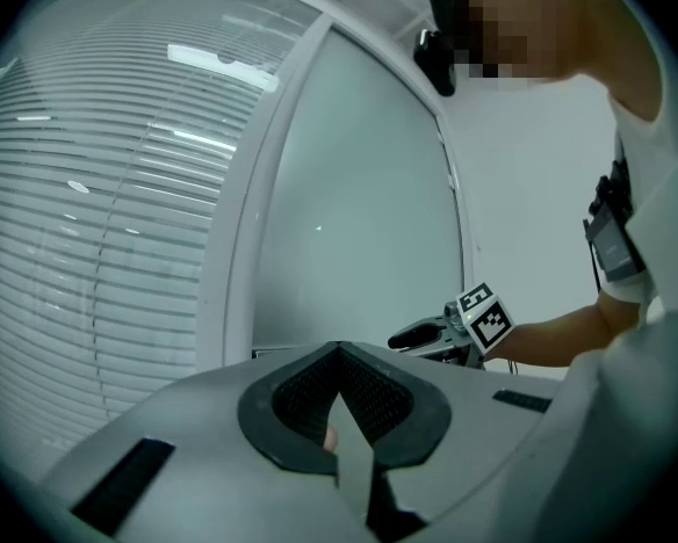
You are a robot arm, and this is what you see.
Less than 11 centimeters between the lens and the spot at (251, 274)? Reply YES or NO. NO
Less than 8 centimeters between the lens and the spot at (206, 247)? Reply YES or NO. NO
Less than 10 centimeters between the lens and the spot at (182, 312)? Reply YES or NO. NO
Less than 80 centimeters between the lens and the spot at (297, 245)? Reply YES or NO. YES
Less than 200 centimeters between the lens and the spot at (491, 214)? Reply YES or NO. YES
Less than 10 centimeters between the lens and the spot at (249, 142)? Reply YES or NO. NO
